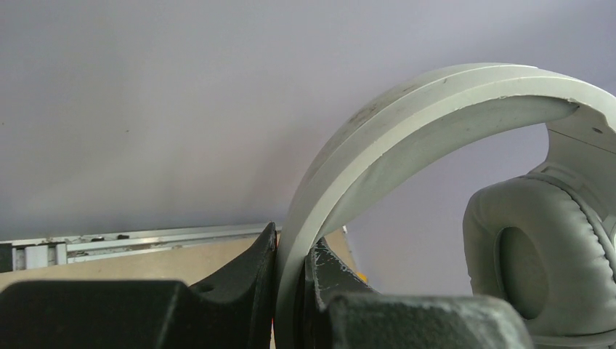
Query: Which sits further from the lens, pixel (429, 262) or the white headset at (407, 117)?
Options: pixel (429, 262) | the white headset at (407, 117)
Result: pixel (429, 262)
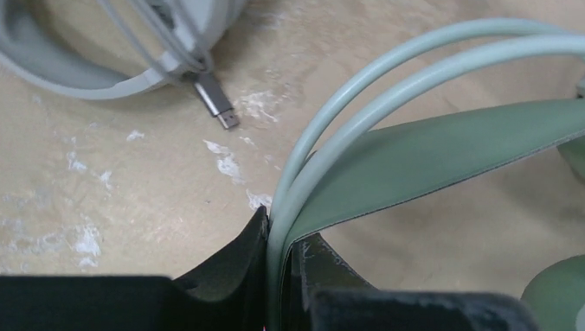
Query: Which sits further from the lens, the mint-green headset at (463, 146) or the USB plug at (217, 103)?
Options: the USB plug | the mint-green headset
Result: the USB plug
